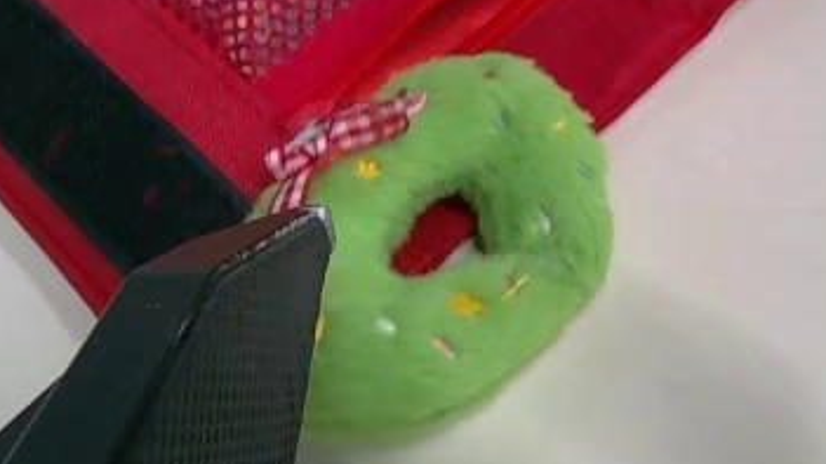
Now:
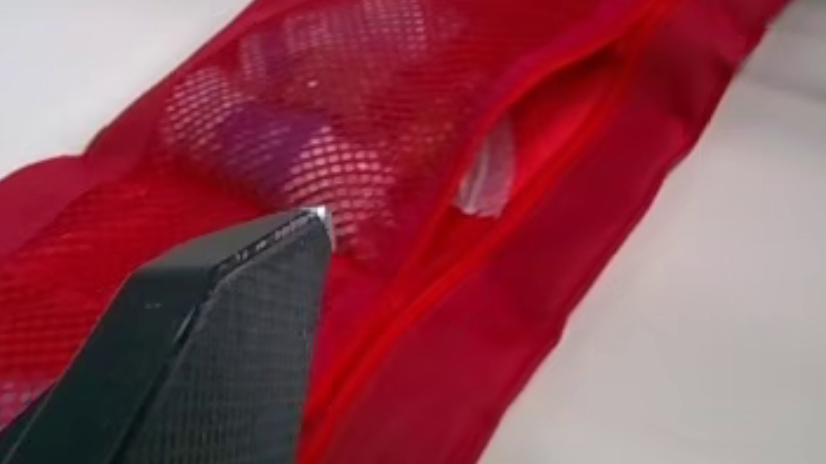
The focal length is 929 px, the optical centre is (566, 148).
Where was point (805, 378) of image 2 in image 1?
out of view
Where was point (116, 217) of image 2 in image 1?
out of view
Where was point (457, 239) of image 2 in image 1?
out of view
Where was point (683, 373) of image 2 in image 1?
out of view
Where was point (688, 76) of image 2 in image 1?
out of view
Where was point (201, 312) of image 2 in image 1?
on the gripper
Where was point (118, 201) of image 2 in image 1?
out of view
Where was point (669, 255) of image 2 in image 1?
out of view
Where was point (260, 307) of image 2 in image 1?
on the gripper
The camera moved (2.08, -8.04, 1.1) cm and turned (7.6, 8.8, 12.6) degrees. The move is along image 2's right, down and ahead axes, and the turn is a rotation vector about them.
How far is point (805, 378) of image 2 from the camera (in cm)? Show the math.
Match in image 1: out of view, so can't triangulate
Estimated depth ≈ 23.5 cm
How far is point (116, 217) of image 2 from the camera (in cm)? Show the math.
Match in image 1: out of view, so can't triangulate
Estimated depth ≈ 25.4 cm
